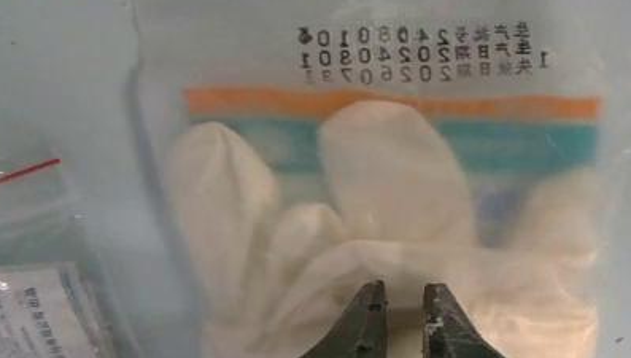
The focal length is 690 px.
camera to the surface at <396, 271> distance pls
About 152 millimeters
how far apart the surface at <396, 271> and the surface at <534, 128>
About 44 millimeters
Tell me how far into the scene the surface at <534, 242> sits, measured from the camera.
About 145 millimeters
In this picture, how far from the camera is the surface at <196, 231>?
About 155 millimeters
